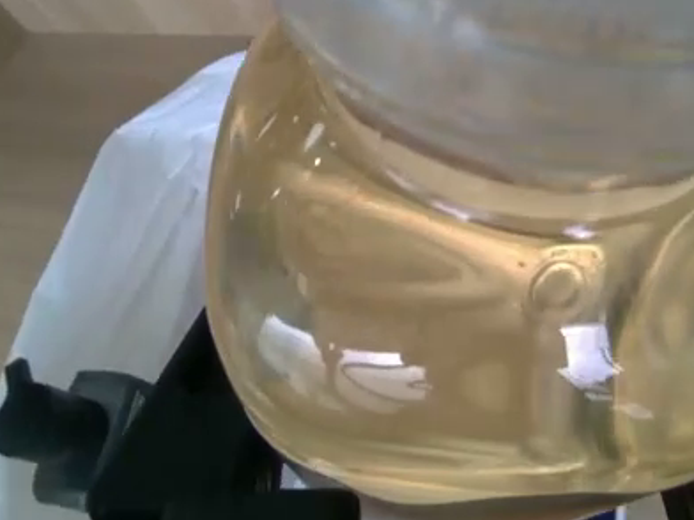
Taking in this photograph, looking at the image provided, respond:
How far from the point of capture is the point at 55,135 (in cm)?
59.1

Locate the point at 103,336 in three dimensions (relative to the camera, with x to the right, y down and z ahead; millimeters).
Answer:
(-127, 40, 321)

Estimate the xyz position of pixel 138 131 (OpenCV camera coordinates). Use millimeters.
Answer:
(-122, -76, 355)

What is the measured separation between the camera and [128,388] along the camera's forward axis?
11.25 inches

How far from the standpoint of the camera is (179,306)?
0.366 m

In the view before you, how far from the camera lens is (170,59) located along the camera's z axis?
1.944 feet

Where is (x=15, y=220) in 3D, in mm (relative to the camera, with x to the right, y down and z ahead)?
(-293, -36, 543)

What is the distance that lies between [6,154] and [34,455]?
1.437 feet

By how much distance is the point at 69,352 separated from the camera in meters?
0.305

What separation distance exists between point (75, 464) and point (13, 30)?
0.535 m

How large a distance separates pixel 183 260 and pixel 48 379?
0.346 ft

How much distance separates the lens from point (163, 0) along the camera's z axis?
1.780 ft

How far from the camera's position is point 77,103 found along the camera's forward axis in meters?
0.611

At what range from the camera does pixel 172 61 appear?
1.937 feet

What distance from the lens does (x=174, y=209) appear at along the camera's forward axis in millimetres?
366

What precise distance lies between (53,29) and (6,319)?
0.338 m
